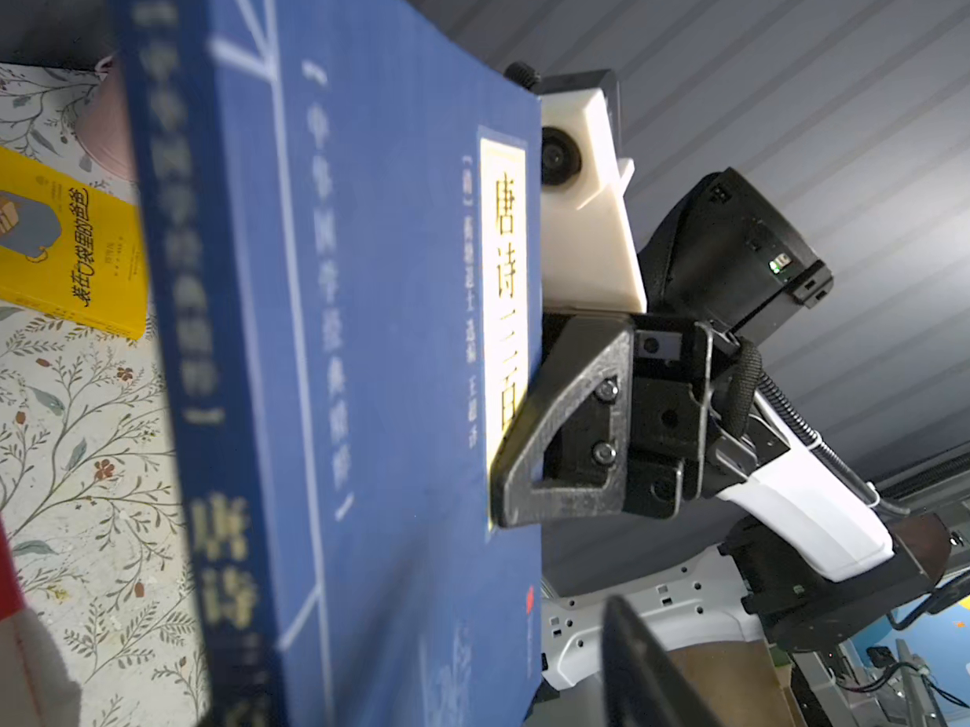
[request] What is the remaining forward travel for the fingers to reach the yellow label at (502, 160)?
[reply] 2.4 inches.
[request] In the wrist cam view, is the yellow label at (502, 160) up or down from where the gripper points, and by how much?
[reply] Up 2.6 inches.
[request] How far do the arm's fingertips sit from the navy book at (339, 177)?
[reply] 3.0 inches.
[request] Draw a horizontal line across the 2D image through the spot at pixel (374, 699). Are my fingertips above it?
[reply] Yes.
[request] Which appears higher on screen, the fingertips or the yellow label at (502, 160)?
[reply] The yellow label at (502, 160).
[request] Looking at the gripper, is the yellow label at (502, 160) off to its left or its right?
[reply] Right.
